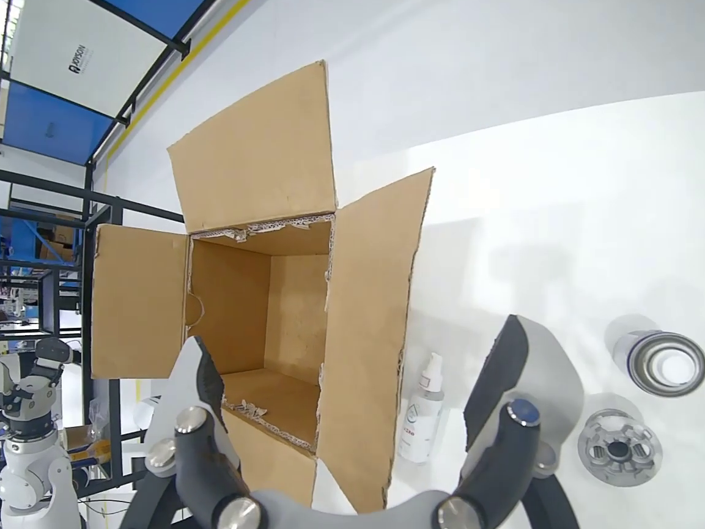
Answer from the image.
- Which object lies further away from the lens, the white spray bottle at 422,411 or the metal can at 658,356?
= white spray bottle
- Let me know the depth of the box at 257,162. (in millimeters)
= 320
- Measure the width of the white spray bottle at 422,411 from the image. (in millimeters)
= 38
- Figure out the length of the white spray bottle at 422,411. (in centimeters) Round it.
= 13
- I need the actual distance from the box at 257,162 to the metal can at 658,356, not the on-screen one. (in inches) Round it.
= 15
